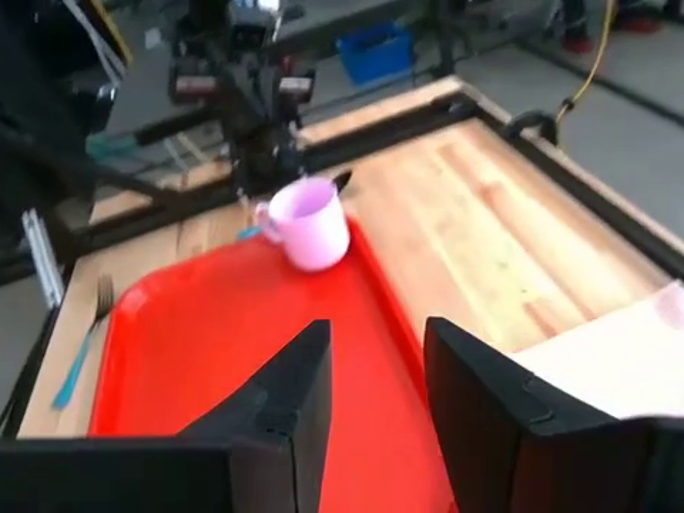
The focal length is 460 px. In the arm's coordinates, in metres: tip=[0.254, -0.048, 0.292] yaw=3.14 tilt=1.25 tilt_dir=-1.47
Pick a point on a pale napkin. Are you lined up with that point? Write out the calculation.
Pale napkin: at (657, 361)
Spot straight below the gripper: below the image
Offset right in the image ≈ 0.192 m
Offset up in the image ≈ 0.174 m
Image right, in the arm's axes = (cos(yaw), sin(yaw)) = (cos(3.14), sin(3.14)) = (-1.000, 0.002)
Image up, in the arm's axes = (-sin(yaw), cos(yaw)) = (-0.002, -1.000)
Move = offset right × image right + offset up × image up = 0.192 × (-1.000, 0.002) + 0.174 × (-0.002, -1.000) = (-0.192, -0.174) m
Goal = tip + move = (0.254, -0.048) + (-0.192, -0.174) = (0.062, -0.222) m
Distance to move = √((-0.192)² + (-0.174)²) = 0.259 m
Lined up (within 0.02 m)? 0.259 ≥ 0.02, so no
